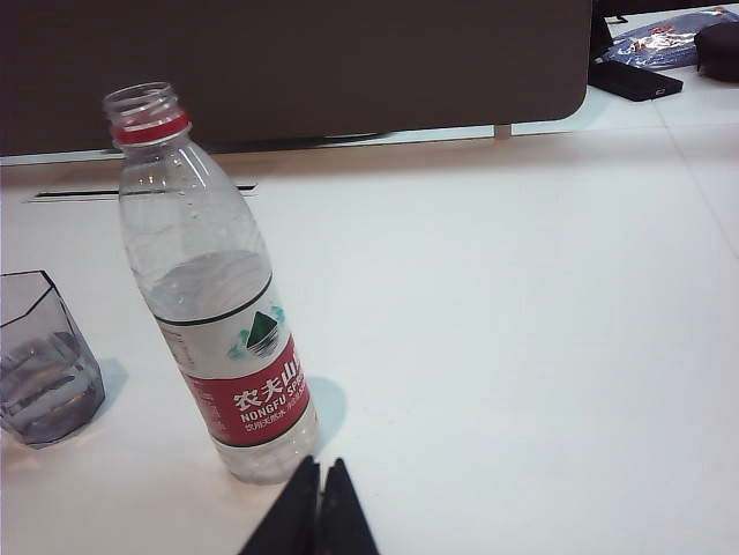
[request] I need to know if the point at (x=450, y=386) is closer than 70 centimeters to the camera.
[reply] Yes.
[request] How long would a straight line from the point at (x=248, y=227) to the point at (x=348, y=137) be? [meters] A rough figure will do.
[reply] About 0.59 meters.
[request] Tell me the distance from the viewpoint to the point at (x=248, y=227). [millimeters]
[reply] About 249 millimeters.
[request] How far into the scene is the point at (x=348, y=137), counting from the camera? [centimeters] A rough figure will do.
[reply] About 80 centimeters.
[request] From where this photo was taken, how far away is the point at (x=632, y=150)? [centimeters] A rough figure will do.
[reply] About 62 centimeters.
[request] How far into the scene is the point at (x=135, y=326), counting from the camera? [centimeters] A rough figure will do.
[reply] About 48 centimeters.
